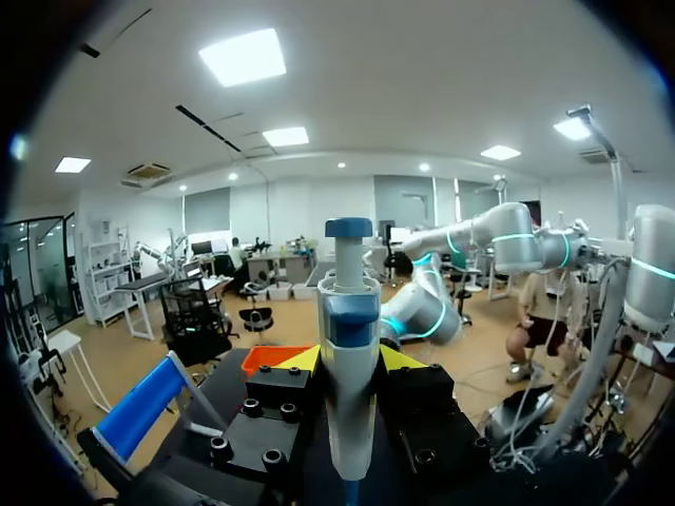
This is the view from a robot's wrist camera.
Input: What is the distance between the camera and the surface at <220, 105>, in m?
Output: 1.58 meters
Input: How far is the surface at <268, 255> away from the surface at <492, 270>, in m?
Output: 4.14 meters
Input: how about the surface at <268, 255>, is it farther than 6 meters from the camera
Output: Nope
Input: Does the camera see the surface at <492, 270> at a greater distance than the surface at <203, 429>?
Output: Yep
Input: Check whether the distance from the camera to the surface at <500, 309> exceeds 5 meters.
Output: Nope
